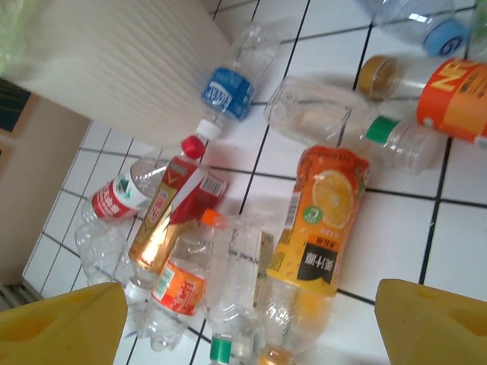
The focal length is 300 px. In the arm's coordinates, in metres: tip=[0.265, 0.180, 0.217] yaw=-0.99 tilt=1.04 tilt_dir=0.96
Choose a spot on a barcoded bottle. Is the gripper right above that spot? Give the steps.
Barcoded bottle: pixel (178, 290)
Where the gripper would land: (384, 318)
Offset right in the picture ≈ -0.185 m
Offset up in the picture ≈ 0.032 m
Picture right, in the arm's axes = (cos(yaw), sin(yaw)) = (cos(-0.99), sin(-0.99)) = (0.549, -0.836)
Picture up, in the arm's axes = (-sin(yaw), cos(yaw)) = (0.836, 0.549)
Move = offset right * picture right + offset up * picture up = -0.185 * (0.549, -0.836) + 0.032 * (0.836, 0.549) = (-0.075, 0.172) m
New position = tip + move = (0.265, 0.180) + (-0.075, 0.172) = (0.190, 0.352) m
Distance to move = sqrt((-0.075)^2 + 0.172^2) = 0.188 m
Lined up (within 0.02 m)? 0.188 >= 0.02, so no
